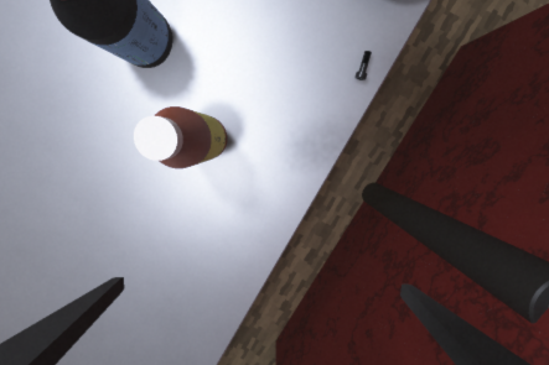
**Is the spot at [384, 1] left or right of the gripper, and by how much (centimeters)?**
right by 12.6

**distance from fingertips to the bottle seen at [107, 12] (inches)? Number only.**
9.6

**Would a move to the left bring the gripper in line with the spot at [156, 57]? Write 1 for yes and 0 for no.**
1

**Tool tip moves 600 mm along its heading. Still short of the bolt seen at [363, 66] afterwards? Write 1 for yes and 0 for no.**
0

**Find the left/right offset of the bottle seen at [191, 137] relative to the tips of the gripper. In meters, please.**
left by 0.058

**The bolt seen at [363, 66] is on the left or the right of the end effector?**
right

